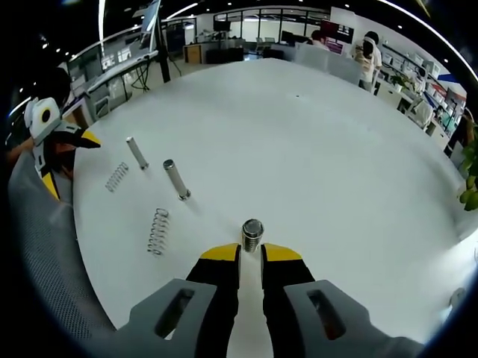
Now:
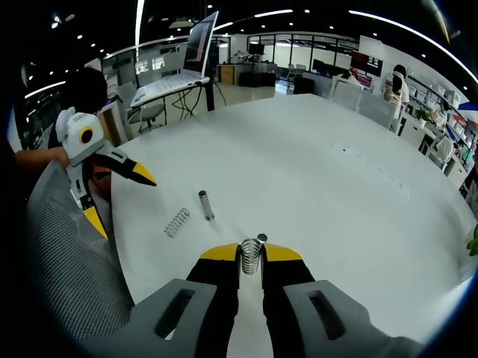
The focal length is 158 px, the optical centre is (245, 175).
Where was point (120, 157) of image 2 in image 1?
[72, 129]
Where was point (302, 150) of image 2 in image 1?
[251, 97]
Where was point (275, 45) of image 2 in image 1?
[242, 21]
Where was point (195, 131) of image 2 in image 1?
[149, 100]
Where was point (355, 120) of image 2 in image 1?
[318, 76]
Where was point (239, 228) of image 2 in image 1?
hidden
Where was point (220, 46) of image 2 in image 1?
[186, 28]
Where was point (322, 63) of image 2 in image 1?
[291, 34]
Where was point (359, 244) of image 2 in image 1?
[319, 177]
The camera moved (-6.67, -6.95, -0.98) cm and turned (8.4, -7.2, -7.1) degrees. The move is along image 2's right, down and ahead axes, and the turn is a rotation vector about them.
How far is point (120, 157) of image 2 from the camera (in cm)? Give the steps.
Match in image 1: (72, 129)
Lens distortion: too large to triangulate
Depth by eye ≈ 20.5 cm
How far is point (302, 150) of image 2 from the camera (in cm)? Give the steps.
Match in image 1: (251, 97)
Lens distortion: too large to triangulate
Depth by eye ≈ 39.7 cm
